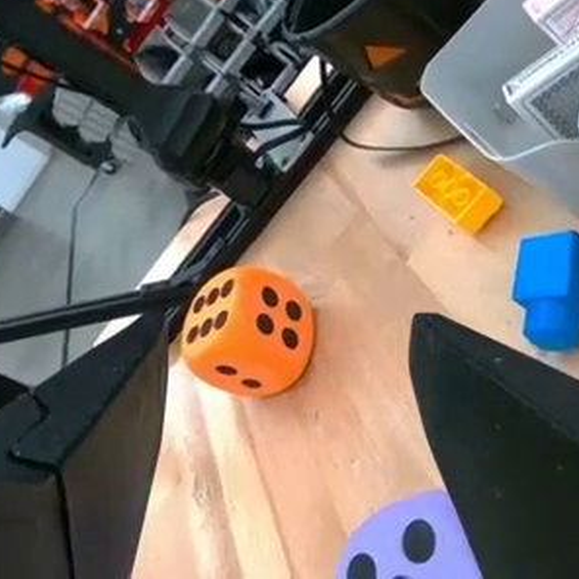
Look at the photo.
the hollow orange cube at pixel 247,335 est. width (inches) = 4.2
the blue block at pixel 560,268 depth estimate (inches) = 12.6
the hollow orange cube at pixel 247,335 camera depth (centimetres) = 46.8
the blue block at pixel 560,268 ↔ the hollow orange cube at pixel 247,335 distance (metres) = 0.222
